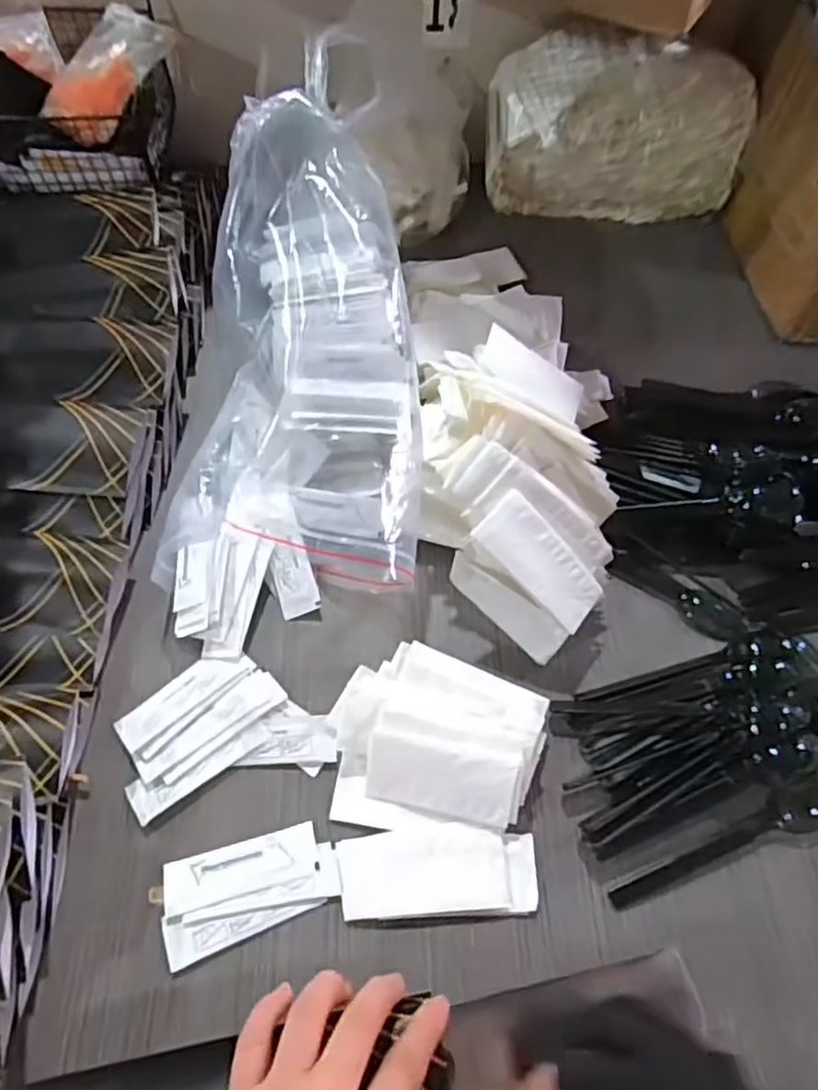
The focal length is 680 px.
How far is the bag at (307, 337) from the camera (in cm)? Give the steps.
Edges: (288, 91), (348, 581)
Real span ≈ 35.9 cm
Apparent span = √((348 - 288)² + (581 - 91)²) = 494 px
Distance from the camera = focal length · real span / apparent span = 680 · 35.9 / 494 = 49.4 cm
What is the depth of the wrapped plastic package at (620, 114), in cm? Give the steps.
Edges: (486, 123), (755, 123)
Real span ≈ 27.9 cm
Apparent span = 755 - 486 = 269 px
Distance from the camera = focal length · real span / apparent span = 680 · 27.9 / 269 = 70.5 cm
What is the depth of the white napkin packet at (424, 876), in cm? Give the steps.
Edges: (339, 878), (536, 869)
Real span ≈ 12.1 cm
Apparent span = √((536 - 339)² + (878 - 869)²) = 197 px
Distance from the camera = focal length · real span / apparent span = 680 · 12.1 / 197 = 41.8 cm
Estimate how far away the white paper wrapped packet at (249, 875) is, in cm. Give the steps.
Edges: (162, 893), (317, 848)
Real span ≈ 9.8 cm
Apparent span = √((317 - 162)² + (893 - 848)²) = 161 px
Distance from the camera = focal length · real span / apparent span = 680 · 9.8 / 161 = 41.4 cm
